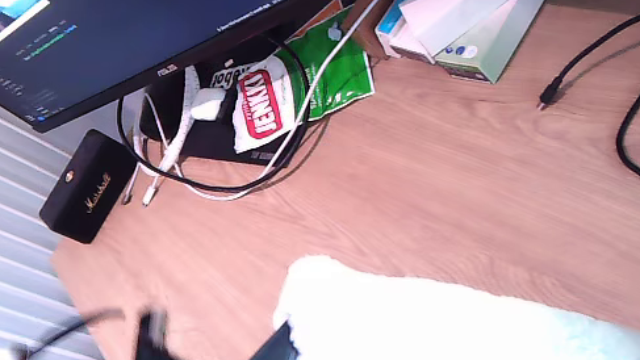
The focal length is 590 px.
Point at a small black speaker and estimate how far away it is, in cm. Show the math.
Location: (88, 188)
Edges: (61, 234), (116, 141)
Apparent size = √((116 - 61)² + (234 - 141)²) = 108 px
Real size ≈ 15.8 cm
Depth = focal length · real size / apparent size = 590 · 15.8 / 108 = 86.3 cm
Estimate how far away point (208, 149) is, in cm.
76.3
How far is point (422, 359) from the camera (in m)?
0.105
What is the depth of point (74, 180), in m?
0.871
